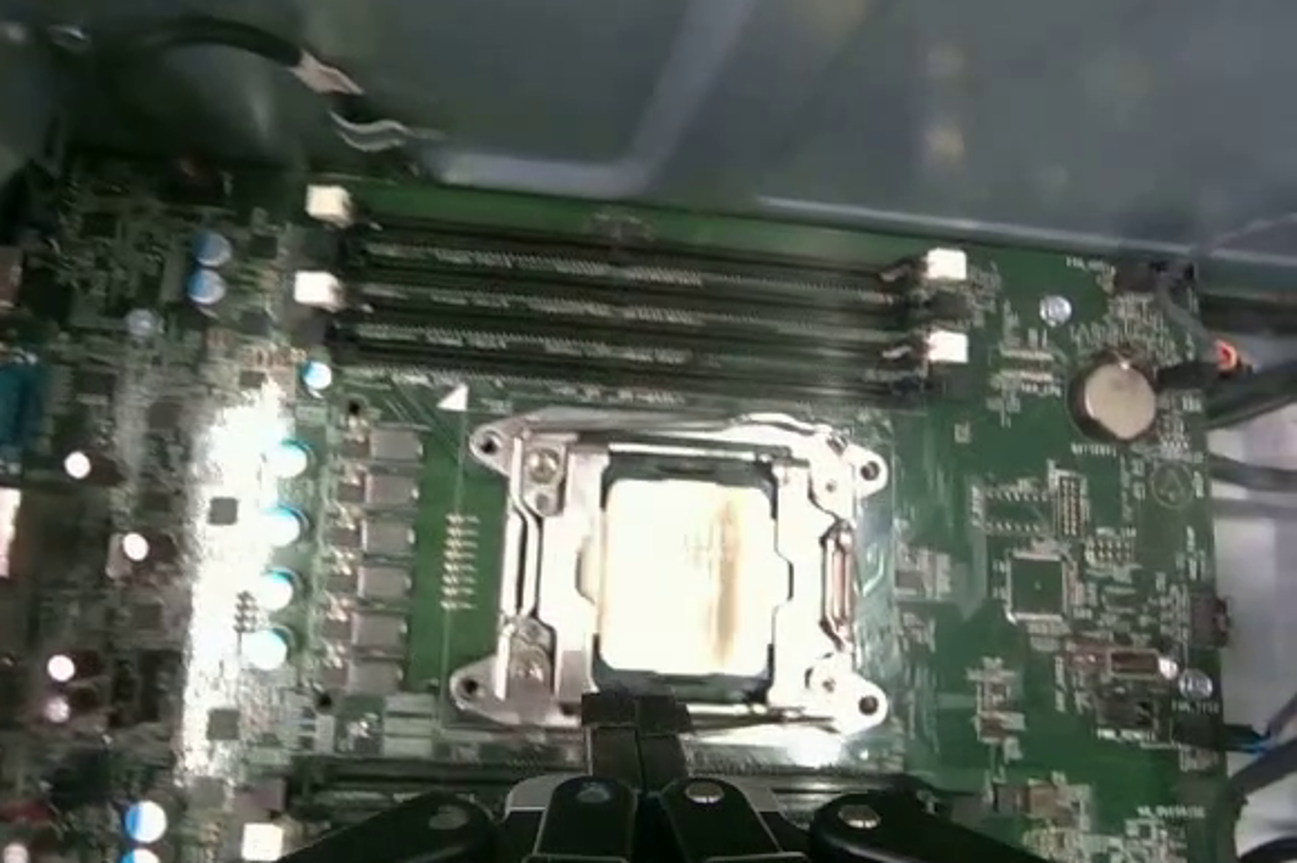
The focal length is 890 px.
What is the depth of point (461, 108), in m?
0.194
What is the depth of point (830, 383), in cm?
22.4
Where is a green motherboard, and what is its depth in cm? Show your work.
Pixel: (256, 392)
Endpoints: (17, 537), (1211, 556)
Apparent size = √((1211 − 17)² + (556 − 537)²) = 1194 px
True size ≈ 28.7 cm
Distance from the camera = focal length × true size ÷ apparent size = 890 × 28.7 ÷ 1194 = 21.4 cm
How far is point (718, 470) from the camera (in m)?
0.215
